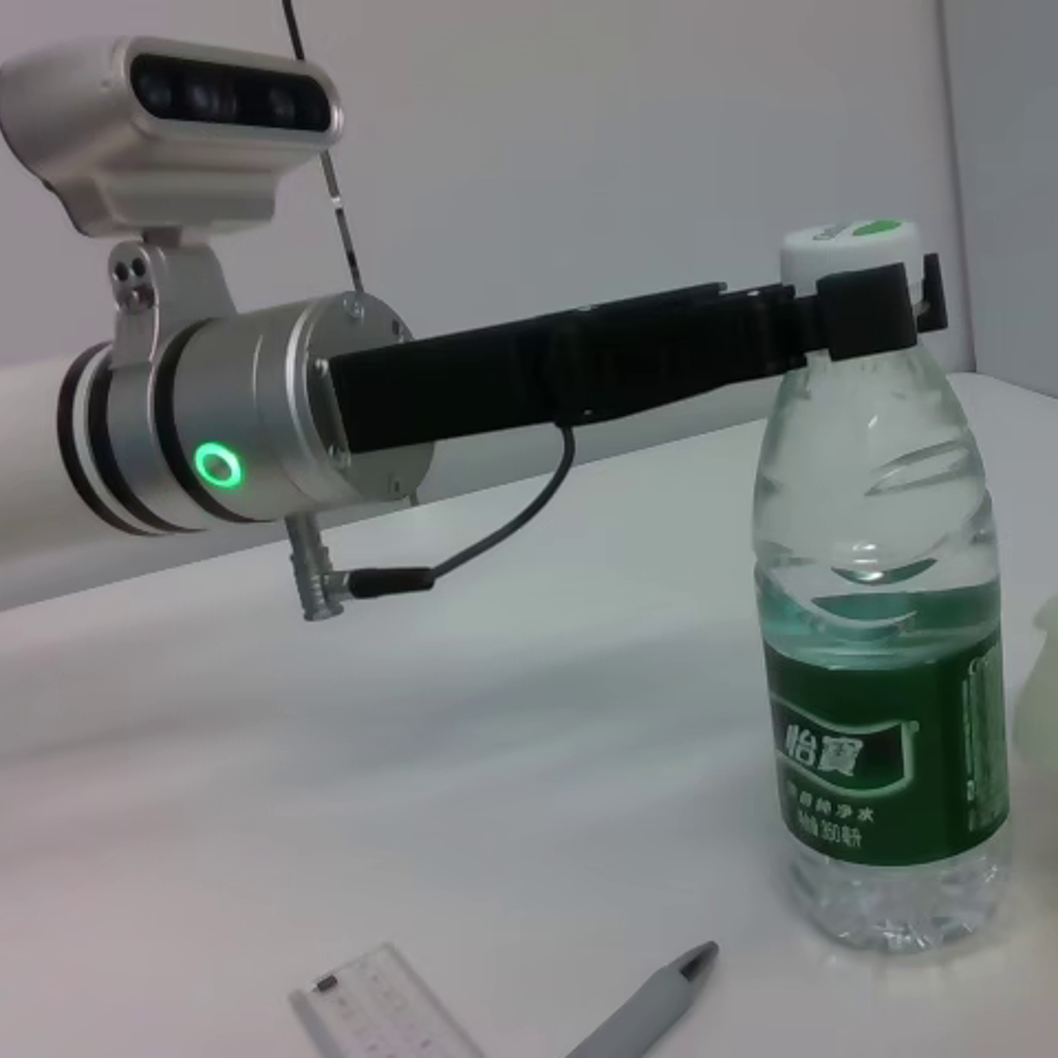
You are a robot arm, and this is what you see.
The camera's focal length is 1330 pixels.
the bottle width, estimated:
55 millimetres.
the bottle maximum length:
150 millimetres.
depth of the bottle:
300 millimetres.
the pen z distance from camera:
330 millimetres.
